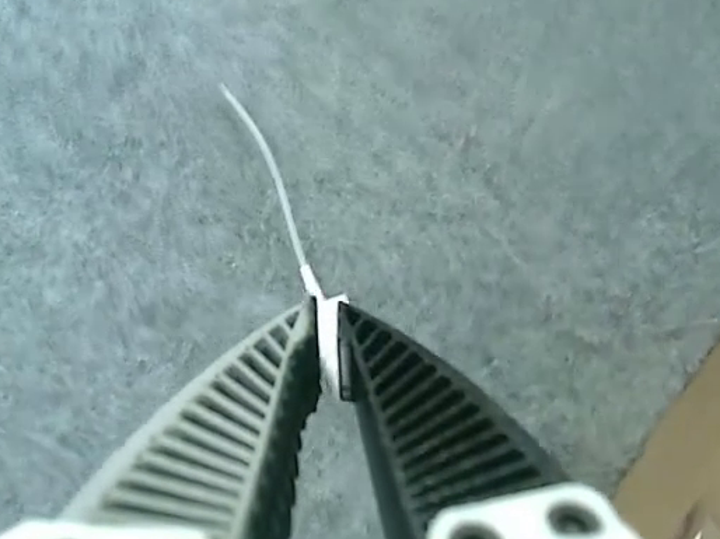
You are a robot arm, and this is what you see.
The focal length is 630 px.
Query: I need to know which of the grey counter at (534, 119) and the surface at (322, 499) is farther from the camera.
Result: grey counter at (534, 119)
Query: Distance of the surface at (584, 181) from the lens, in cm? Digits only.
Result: 34.1
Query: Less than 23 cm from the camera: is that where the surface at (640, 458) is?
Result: No.
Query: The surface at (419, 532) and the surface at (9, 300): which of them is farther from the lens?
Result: surface at (9, 300)
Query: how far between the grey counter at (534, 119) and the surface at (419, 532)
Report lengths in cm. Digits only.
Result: 30.1
